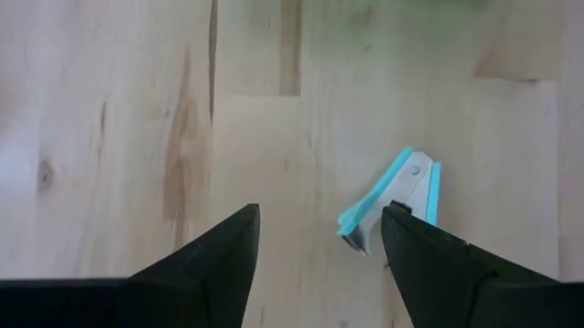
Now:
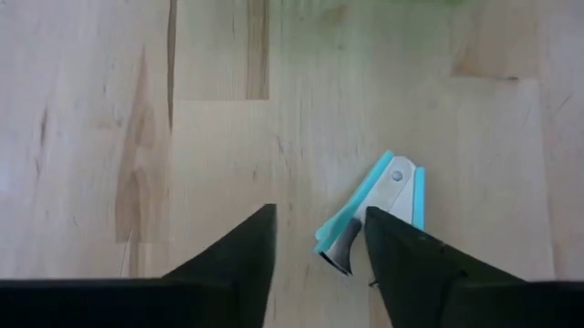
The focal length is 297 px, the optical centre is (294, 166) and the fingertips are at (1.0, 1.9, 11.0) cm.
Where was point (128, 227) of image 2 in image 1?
[174, 207]
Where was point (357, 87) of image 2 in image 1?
[379, 85]
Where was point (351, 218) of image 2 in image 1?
[371, 206]
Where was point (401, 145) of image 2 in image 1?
[419, 140]
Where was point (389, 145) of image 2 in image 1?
[408, 140]
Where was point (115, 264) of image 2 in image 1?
[163, 240]
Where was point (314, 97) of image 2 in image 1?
[338, 94]
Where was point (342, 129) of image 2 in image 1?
[364, 125]
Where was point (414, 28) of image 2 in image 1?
[437, 28]
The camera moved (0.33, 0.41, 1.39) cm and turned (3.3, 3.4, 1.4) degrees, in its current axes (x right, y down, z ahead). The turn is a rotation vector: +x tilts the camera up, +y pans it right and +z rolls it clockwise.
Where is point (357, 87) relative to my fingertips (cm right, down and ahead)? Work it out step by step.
In image 1: (379, 85)
Lens distortion: small
With the camera's turn undone = (379, 85) rotated by (-3.3, -3.4, -1.4) degrees = (357, 102)
Parallax in y = 102 - 87 = 15 px
Pixels from centre = 102 - 166 = -64 px
Depth = (focal length · move down - pixels from centre · move ahead) / parallax = (297 · 0.41 - (-64) · 1.39) / 15 = (121.77 - (-88.96)) / 15 = 210.73 / 15 = 14.0 cm
Right of the camera = (x - centre x) · depth / focal length = (357 - 294) · 14.0 / 297 = 3.0 cm
Down from the camera = (y - centre y) · depth / focal length = (87 - 166) · 14.0 / 297 = -3.7 cm
Offset = (right, down, depth) - fingertips = (3.0, -3.7, 14.0) - (1.0, 1.9, 11.0) = (2.0, -5.6, 3.0) cm
Would the fingertips close on that exact spot? no
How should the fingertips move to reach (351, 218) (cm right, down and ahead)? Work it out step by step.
In image 1: (371, 206)
Lens distortion: small
With the camera's turn undone = (371, 206) rotated by (-3.3, -3.4, -1.4) degrees = (354, 221)
Parallax in x = 354 - 351 = 3 px, too small to triangulate
Depth by eye ≈ 12.3 cm
Right of the camera = (x - centre x) · depth / focal length = (351 - 294) · 12.3 / 297 = 2.4 cm
Down from the camera = (y - centre y) · depth / focal length = (218 - 166) · 12.3 / 297 = 2.2 cm
Offset = (right, down, depth) - fingertips = (2.4, 2.2, 12.3) - (1.0, 1.9, 11.0) = (1.4, 0.3, 1.3) cm
Would the fingertips close on that exact spot? maybe
